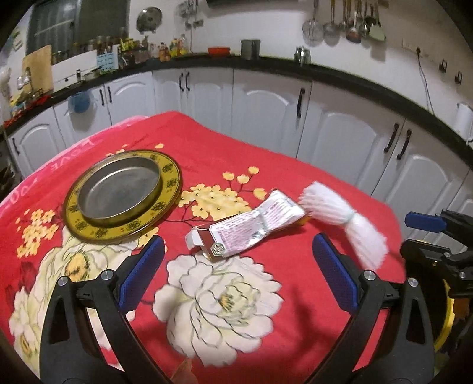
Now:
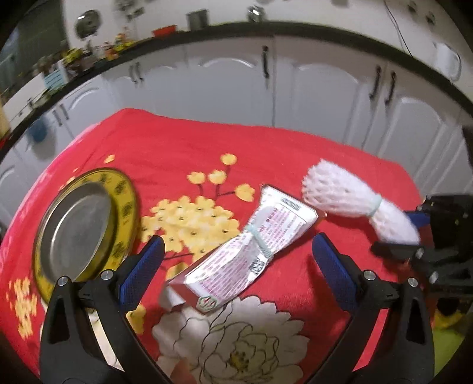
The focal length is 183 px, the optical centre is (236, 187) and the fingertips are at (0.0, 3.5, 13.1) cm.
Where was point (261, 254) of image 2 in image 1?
[262, 229]
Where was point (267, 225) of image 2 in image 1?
[270, 211]
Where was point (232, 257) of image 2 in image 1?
[243, 221]
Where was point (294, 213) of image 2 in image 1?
[289, 207]
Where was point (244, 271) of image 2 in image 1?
[248, 235]
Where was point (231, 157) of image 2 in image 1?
[255, 169]
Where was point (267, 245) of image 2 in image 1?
[267, 223]
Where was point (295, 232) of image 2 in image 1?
[287, 219]
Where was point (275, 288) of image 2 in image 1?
[265, 255]
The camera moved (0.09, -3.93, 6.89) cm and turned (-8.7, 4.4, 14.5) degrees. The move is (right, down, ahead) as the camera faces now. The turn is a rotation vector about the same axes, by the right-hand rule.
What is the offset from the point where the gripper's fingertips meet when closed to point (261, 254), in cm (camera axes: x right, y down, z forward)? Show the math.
Same point in image 1: (262, 229)
Lens distortion: small
With the camera's turn undone = (262, 229) rotated by (8.7, -4.4, -14.5) degrees = (253, 195)
Disparity in y = 195 - 254 = -59 px
Pixels from centre = 195 - 187 = 8 px
Depth = (focal length × move down - pixels from centre × move ahead) / disparity = (183 × (-3.93) - 8 × 6.89) / (-59) = (-719.19 - 55.12) / (-59) = -774.31 / (-59) = 13.1 cm
Right of the camera ≈ 1.9 cm
Down from the camera ≈ 5.1 cm
Offset = (right, down, depth) - fingertips = (1.9, 5.1, 13.1) - (0.0, 3.5, 13.1) = (1.9, 1.6, 0.0) cm
Is that point where the fingertips would close? maybe
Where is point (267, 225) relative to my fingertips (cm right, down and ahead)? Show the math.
Same point in image 1: (270, 211)
Lens distortion: small
With the camera's turn undone = (270, 211) rotated by (8.7, -4.4, -14.5) degrees = (257, 176)
Disparity in y = 176 - 225 = -49 px
Pixels from centre = 176 - 187 = -11 px
Depth = (focal length × move down - pixels from centre × move ahead) / disparity = (183 × (-3.93) - (-11) × 6.89) / (-49) = (-719.19 - (-75.79)) / (-49) = -643.4 / (-49) = 13.1 cm
Right of the camera = (x - centre x) × depth / focal length = (267 - 236) × 13.1 / 183 = 2.2 cm
Down from the camera = (y - centre y) × depth / focal length = (225 - 187) × 13.1 / 183 = 2.7 cm
Offset = (right, down, depth) - fingertips = (2.2, 2.7, 13.1) - (0.0, 3.5, 13.1) = (2.2, -0.8, 0.0) cm
Is that point where the fingertips would close? maybe
